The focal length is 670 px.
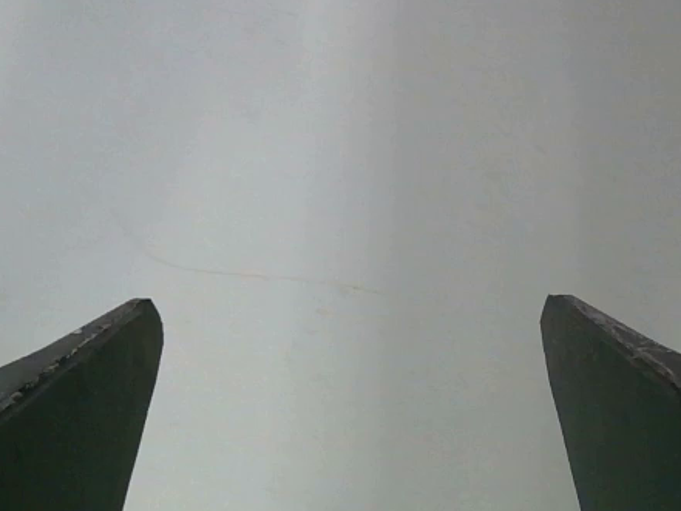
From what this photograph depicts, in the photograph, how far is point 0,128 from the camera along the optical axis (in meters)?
0.36

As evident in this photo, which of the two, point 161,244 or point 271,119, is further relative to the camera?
point 271,119

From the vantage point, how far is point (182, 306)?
367mm

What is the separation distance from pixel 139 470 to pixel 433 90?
32.6 centimetres

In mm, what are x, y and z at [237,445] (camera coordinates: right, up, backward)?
(-54, -99, -353)

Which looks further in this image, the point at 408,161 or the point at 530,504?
the point at 408,161

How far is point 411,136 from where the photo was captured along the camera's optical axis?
0.47 meters

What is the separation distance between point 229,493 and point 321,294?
12.2cm

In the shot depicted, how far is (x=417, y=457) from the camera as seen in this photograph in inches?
15.19

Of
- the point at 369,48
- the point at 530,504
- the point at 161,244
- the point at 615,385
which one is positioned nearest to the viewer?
the point at 615,385

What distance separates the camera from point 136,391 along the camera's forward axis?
0.14m

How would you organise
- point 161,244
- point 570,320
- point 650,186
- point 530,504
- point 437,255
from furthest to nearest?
point 650,186, point 437,255, point 530,504, point 161,244, point 570,320

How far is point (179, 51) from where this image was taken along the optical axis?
42.4 centimetres

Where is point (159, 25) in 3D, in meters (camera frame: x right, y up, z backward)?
(-0.116, 0.148, -0.425)

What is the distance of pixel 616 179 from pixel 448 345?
0.737 ft

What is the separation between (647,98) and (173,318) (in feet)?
1.51

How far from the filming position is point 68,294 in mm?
348

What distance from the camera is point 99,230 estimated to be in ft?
1.20

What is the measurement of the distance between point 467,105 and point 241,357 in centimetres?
26.1

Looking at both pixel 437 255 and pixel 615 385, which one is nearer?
pixel 615 385

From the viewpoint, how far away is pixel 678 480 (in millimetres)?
88

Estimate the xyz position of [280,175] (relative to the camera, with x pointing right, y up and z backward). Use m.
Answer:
(-0.038, 0.051, -0.418)

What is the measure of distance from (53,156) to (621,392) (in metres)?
0.34
